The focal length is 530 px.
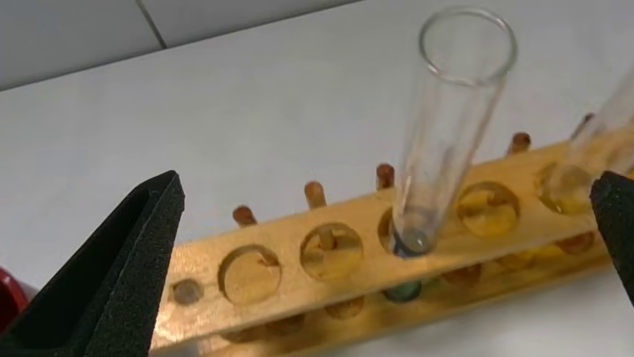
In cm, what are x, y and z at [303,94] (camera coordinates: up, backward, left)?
(5.2, -33.6, 0.8)

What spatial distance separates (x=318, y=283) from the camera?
0.18 meters

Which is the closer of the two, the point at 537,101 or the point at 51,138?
the point at 537,101

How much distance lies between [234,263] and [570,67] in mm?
246

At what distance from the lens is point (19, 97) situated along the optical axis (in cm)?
36.6

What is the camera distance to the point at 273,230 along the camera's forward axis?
0.643 ft

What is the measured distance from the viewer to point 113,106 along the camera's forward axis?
1.152 ft

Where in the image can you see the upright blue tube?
[436,152]

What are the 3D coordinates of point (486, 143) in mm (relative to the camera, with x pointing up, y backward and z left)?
(20, -303, -99)

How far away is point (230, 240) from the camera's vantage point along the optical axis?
0.643 feet

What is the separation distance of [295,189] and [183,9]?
0.461ft

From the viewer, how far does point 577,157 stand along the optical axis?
0.20 m

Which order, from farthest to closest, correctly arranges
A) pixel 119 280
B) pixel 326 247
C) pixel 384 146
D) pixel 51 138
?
pixel 51 138 > pixel 384 146 > pixel 326 247 > pixel 119 280

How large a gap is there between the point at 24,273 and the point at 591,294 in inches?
12.09

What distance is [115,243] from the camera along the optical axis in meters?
0.10

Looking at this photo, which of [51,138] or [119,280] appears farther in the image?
[51,138]

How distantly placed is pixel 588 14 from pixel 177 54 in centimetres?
27.3

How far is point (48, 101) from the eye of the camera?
360mm
